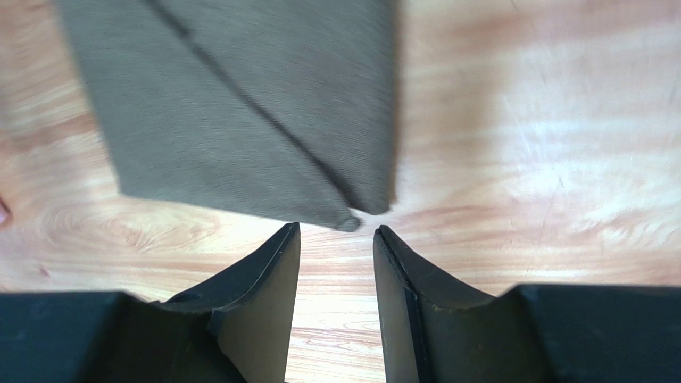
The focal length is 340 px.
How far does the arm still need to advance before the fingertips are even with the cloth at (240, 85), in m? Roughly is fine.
Close to 0.10 m.
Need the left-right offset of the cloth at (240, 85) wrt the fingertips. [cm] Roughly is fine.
6 cm to the left.
